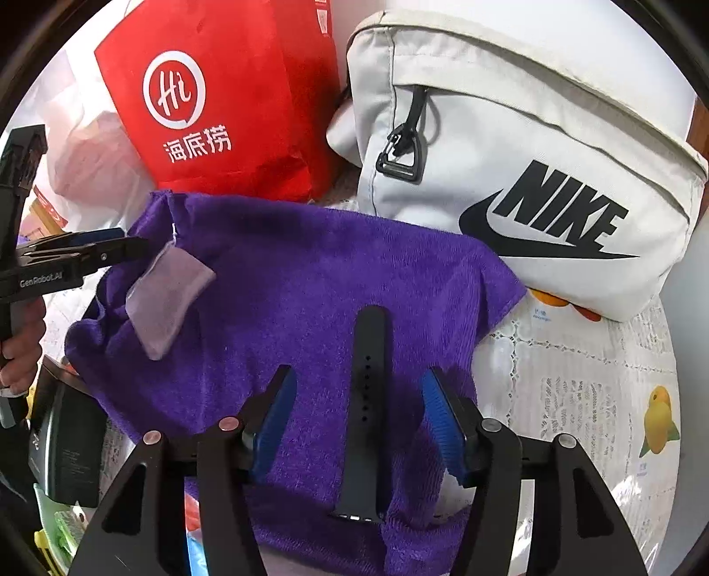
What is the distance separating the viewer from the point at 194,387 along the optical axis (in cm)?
15.8

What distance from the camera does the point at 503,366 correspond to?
160 millimetres

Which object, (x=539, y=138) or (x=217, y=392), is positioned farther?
(x=217, y=392)

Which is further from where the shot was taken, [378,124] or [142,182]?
[142,182]

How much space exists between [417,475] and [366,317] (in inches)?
4.13

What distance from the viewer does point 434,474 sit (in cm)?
10.6

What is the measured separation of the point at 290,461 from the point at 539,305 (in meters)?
0.21

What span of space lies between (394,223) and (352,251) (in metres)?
0.04

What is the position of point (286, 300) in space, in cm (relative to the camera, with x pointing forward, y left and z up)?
(19.4, 5.4, 0.0)

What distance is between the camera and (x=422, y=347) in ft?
0.53

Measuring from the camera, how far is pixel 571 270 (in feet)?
0.49

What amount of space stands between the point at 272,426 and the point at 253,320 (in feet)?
0.40

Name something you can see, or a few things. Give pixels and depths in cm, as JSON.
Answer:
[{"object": "patterned cover", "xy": [576, 377], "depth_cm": 14.8}]

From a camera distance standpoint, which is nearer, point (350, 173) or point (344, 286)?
point (344, 286)

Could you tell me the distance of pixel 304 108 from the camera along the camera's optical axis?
0.583 ft

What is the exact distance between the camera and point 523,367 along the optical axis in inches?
6.21

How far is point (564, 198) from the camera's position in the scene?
12.2 centimetres

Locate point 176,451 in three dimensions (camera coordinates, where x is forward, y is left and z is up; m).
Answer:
(0.062, 0.058, -0.048)
